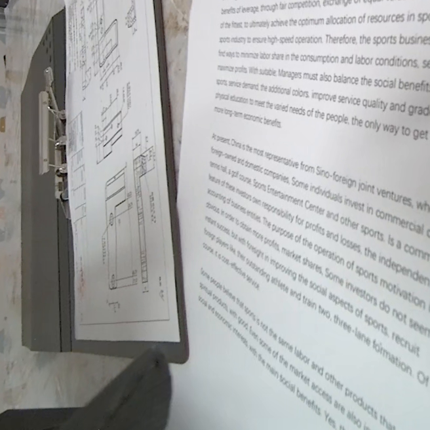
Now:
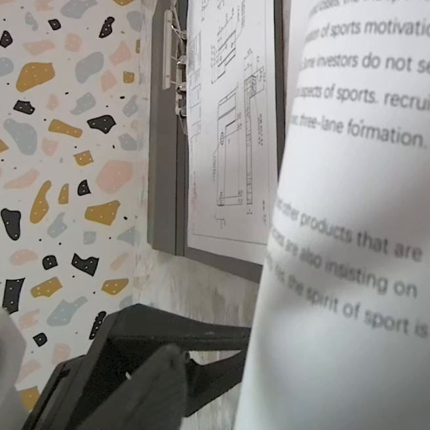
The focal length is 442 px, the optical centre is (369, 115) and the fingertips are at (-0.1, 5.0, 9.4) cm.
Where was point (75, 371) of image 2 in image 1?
out of view
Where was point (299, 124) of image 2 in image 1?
[204, 196]
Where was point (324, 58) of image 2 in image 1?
[231, 132]
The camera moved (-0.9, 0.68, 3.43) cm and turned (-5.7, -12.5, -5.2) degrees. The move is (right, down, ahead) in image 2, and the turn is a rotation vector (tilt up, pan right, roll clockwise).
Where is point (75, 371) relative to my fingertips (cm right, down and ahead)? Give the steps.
Match in image 1: out of view, so can't triangulate
Depth by eye ≈ 20.5 cm
Right of the camera ≈ -13.7 cm
Down from the camera ≈ 11.2 cm
From the fingertips = (right, down, depth) − fingertips = (-13.7, 11.2, 20.5) − (-0.1, 5.0, 9.4) = (-13.6, 6.2, 11.1) cm
Between the fingers? no
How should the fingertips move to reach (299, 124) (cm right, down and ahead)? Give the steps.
Match in image 1: (204, 196)
Lens distortion: small, but non-square pixels can throw off triangulation
Depth by eye ≈ 11.9 cm
Right of the camera = (x − centre x) × depth / focal length = (299 − 369) × 11.9 / 442 = -1.9 cm
Down from the camera = (y − centre y) × depth / focal length = (124 − 115) × 11.9 / 442 = 0.2 cm
From the fingertips = (right, down, depth) − fingertips = (-1.9, 0.2, 11.9) − (-0.1, 5.0, 9.4) = (-1.8, -4.8, 2.5) cm
Between the fingers? no
